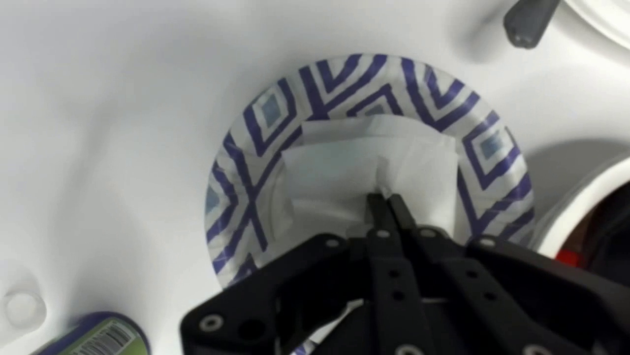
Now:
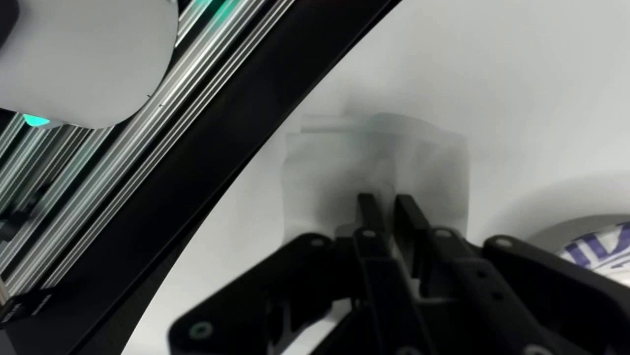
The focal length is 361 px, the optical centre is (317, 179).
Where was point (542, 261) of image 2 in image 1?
on the gripper
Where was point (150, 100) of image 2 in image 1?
out of view
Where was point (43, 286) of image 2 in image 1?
out of view
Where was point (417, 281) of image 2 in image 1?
on the gripper
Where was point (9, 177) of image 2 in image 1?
out of view
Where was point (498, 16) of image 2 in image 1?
out of view
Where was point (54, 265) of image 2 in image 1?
out of view
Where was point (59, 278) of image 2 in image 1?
out of view
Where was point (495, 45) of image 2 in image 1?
out of view
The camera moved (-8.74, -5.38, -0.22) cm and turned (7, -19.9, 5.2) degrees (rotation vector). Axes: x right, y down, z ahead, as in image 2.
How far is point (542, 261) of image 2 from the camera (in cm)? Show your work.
Same point in image 1: it moves with the camera, so can't triangulate
Estimated depth ~ 11.0 cm
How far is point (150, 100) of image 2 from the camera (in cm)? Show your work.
Same point in image 1: out of view, so can't triangulate
Estimated depth ~ 27.5 cm
